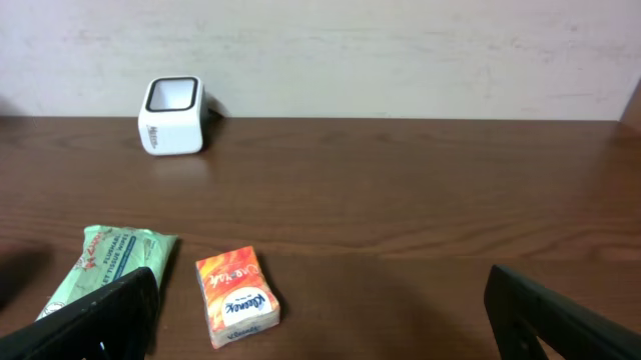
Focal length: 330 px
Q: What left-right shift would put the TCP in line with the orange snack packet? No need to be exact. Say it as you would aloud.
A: left fifty-seven millimetres
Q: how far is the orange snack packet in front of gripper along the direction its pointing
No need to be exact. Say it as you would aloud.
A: one hundred nine millimetres
